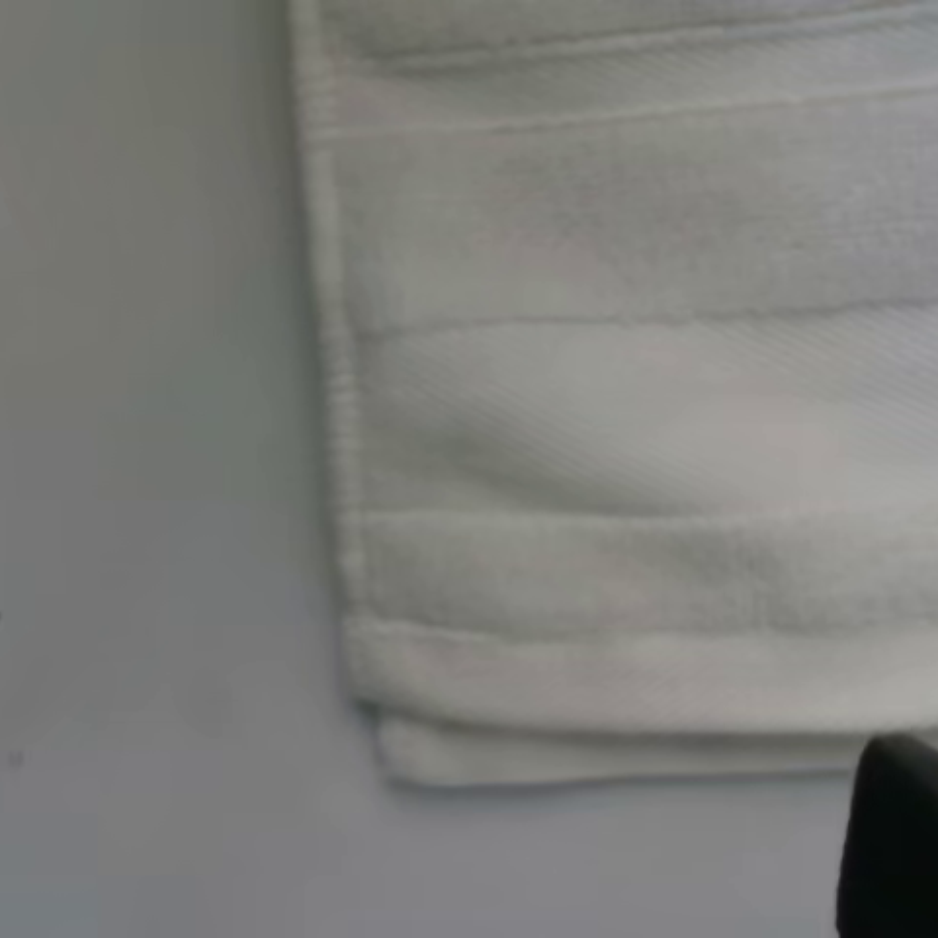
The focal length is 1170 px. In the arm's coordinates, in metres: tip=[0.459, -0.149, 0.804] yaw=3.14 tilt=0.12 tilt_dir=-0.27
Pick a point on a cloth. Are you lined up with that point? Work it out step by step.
Cloth: pixel (645, 245)
Where the gripper would land: (426, 503)
Offset right in the image ≈ 0.031 m
Offset up in the image ≈ 0.041 m
Image right, in the arm's axes = (cos(yaw), sin(yaw)) = (cos(3.14), sin(3.14)) = (-1.000, 0.002)
Image up, in the arm's axes = (-sin(yaw), cos(yaw)) = (-0.002, -1.000)
Move = offset right × image right + offset up × image up = 0.031 × (-1.000, 0.002) + 0.041 × (-0.002, -1.000) = (-0.031, -0.041) m
Goal = tip + move = (0.459, -0.149) + (-0.031, -0.041) = (0.428, -0.190) m
Distance to move = √((-0.031)² + (-0.041)²) = 0.051 m
Lined up (within 0.02 m)? 0.051 ≥ 0.02, so no
